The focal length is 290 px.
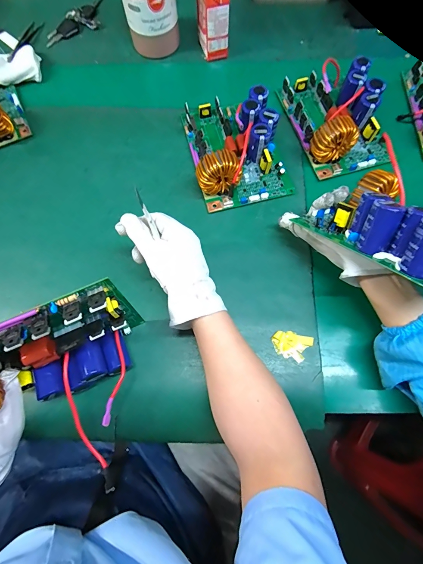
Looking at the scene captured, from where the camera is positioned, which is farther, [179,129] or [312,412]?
[179,129]

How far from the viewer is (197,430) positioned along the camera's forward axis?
366 millimetres

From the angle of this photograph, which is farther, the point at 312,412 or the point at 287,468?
the point at 312,412

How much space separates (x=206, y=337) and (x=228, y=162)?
241 mm

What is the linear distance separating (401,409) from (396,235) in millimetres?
219

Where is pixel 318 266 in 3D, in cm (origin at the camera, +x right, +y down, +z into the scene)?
(15.4, -2.3, 42.0)

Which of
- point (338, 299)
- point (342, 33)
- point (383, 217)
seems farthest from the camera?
point (342, 33)

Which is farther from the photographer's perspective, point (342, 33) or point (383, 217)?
point (342, 33)

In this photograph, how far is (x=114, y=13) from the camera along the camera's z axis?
60.0 centimetres

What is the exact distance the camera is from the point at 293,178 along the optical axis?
46.0 centimetres

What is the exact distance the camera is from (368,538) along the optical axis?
104.6cm

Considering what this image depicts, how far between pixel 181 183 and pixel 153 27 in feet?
0.95

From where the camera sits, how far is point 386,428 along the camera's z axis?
3.242 ft

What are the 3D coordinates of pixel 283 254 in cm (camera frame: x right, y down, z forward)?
(10.4, -4.0, 42.3)

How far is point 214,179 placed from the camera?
414 millimetres

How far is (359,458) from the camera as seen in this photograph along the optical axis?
0.83m

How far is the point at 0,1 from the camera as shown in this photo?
606 mm

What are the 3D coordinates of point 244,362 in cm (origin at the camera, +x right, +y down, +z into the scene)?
(3.5, 8.6, 31.4)

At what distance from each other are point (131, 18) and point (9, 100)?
25.4cm

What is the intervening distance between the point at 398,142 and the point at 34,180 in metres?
0.61

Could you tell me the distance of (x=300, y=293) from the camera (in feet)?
1.33

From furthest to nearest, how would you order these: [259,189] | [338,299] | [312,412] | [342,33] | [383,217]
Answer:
[342,33]
[259,189]
[338,299]
[312,412]
[383,217]

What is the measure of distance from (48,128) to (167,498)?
0.61 meters
